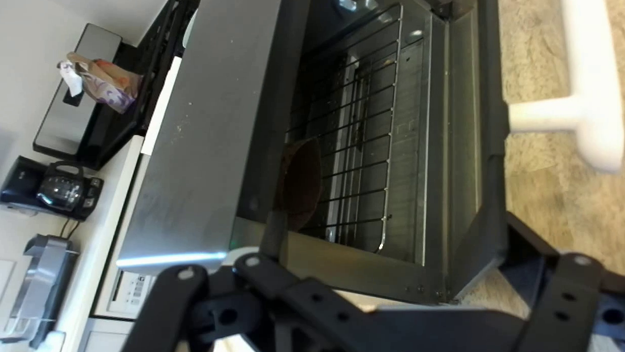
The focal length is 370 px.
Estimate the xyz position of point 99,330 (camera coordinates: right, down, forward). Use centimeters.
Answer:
(-72.6, 52.8, 128.1)

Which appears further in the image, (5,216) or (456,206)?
(5,216)

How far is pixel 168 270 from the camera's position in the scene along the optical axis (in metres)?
0.109

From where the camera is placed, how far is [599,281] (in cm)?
10.4

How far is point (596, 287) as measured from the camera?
9.6cm

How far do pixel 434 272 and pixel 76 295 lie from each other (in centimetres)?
143.8

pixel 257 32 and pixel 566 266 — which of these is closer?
pixel 566 266

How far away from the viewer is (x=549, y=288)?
0.093m

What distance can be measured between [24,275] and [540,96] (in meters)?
1.945

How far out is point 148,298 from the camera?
98mm

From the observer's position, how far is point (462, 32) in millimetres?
374

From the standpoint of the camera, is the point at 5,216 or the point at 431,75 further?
the point at 5,216

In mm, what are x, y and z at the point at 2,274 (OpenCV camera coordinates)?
(-1262, 403, 1538)

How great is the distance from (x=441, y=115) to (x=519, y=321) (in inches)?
10.81

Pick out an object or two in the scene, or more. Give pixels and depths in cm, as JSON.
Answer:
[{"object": "rack", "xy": [386, 139], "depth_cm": 39.3}]

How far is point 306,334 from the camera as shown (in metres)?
0.091

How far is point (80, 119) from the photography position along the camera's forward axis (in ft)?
6.249

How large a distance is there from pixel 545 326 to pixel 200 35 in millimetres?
403
